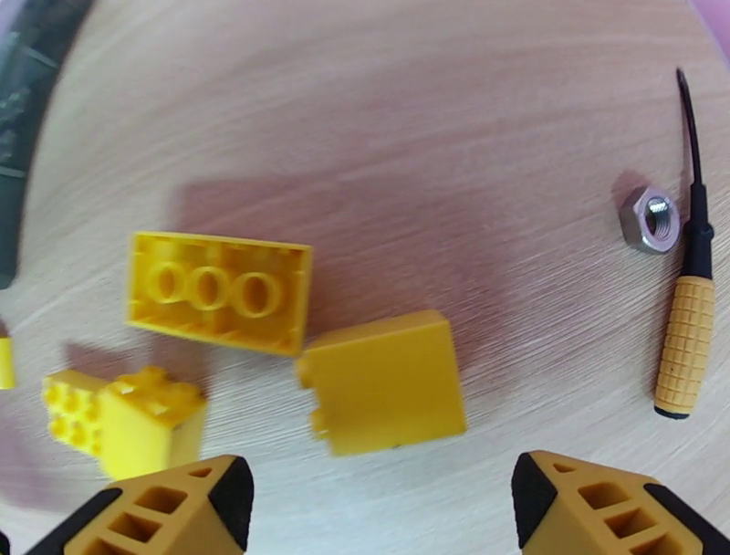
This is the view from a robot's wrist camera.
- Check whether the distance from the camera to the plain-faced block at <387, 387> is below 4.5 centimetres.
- No.
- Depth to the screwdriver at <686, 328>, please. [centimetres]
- 11 centimetres.
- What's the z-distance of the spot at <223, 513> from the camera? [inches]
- 3 inches.
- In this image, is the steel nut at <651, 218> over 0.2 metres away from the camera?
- No.
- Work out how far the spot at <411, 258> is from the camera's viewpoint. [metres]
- 0.13 metres.
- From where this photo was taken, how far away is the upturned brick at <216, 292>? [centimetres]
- 11 centimetres.
